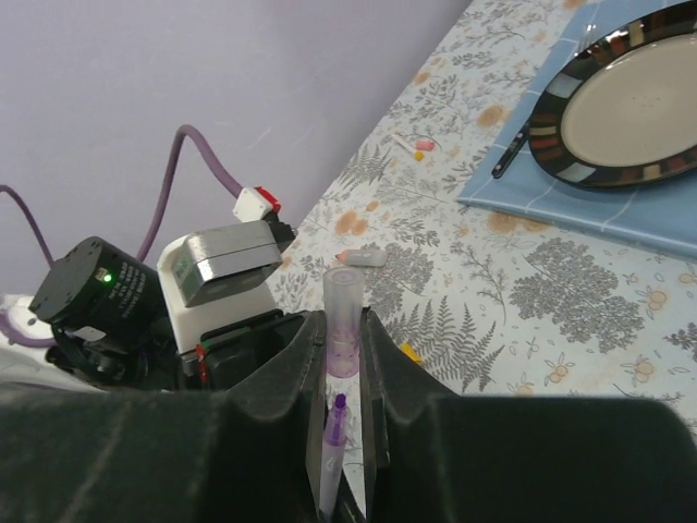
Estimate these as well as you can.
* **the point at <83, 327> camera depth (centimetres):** 23.9
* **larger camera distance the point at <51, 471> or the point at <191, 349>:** point at <191, 349>
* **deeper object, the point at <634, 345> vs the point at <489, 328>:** point at <489, 328>
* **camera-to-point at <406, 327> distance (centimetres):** 50.3
